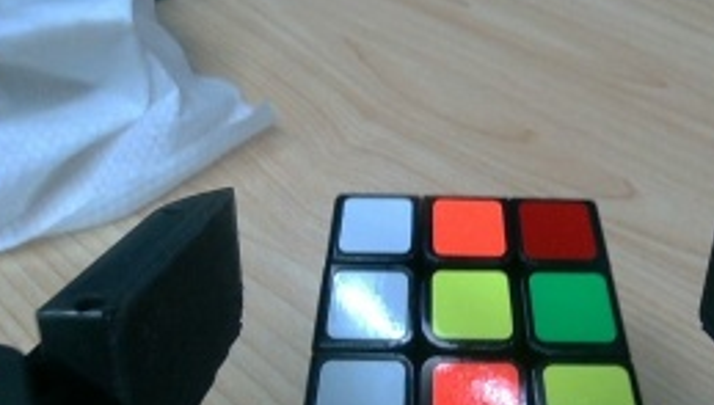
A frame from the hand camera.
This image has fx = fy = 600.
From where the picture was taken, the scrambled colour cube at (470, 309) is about 9.0 cm away.
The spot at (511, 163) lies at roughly 20.8 cm from the camera.
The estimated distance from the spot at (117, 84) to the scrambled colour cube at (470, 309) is 16.0 cm.
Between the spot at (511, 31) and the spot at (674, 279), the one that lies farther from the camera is the spot at (511, 31).
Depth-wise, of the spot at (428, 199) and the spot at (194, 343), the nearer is the spot at (194, 343).
